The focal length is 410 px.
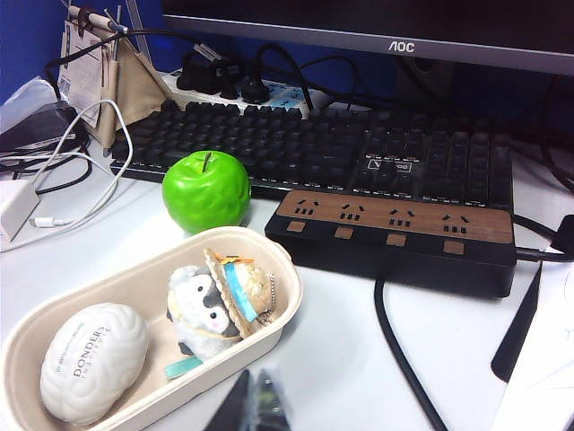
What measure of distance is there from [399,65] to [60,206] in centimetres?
41.3

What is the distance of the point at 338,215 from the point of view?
35.7 centimetres

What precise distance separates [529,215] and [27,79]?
2.261ft

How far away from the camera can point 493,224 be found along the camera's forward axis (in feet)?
1.065

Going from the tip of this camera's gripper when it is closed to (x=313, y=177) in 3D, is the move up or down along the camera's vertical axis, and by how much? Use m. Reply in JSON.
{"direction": "up", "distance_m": 0.074}

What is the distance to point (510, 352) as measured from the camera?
11.03 inches

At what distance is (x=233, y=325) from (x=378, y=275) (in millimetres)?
131

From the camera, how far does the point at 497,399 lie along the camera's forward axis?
25.5 cm

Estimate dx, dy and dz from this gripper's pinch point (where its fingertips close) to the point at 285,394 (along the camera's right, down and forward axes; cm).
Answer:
(0.5, 8.2, 17.4)

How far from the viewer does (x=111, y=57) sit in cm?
48.5

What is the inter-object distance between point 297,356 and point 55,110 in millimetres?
459

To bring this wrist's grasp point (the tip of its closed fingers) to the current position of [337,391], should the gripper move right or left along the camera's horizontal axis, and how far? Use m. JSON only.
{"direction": "right", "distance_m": 0.039}

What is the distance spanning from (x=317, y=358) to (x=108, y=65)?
42.2 cm

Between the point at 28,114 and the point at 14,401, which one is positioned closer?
the point at 14,401

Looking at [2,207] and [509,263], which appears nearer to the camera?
[509,263]

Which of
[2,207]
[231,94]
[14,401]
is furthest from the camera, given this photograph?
[231,94]

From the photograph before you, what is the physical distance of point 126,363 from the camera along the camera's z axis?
25.5 cm

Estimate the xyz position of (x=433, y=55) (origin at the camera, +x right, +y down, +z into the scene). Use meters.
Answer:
(0.126, -0.142, 0.366)

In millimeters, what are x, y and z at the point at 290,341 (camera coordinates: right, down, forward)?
(-1, 94, 300)

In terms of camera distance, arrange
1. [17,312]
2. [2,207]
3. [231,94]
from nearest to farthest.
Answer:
1. [17,312]
2. [2,207]
3. [231,94]

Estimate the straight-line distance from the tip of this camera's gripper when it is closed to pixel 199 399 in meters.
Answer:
0.202

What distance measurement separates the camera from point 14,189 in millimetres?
428

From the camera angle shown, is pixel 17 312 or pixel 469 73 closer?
pixel 17 312

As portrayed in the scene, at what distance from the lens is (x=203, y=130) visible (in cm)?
48.7

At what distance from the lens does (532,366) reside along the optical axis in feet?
0.882

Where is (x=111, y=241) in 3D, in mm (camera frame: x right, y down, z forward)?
(-176, 26, 400)
